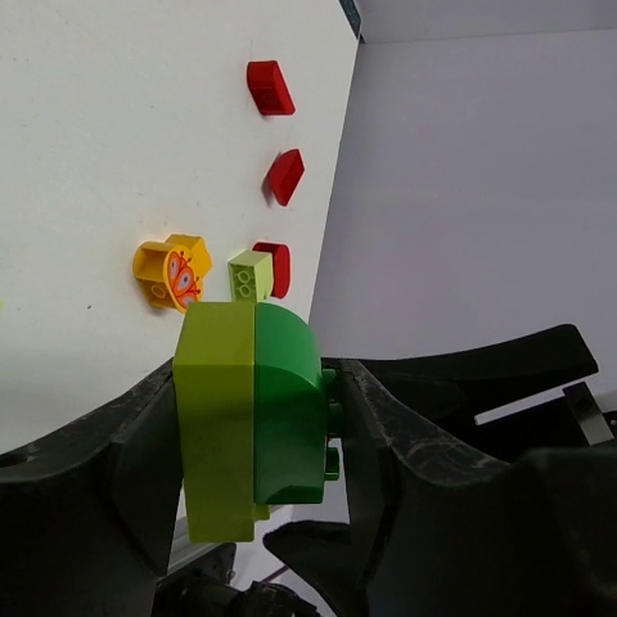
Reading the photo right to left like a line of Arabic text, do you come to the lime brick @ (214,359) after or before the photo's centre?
after

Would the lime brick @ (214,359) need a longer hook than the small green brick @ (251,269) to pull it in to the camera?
no

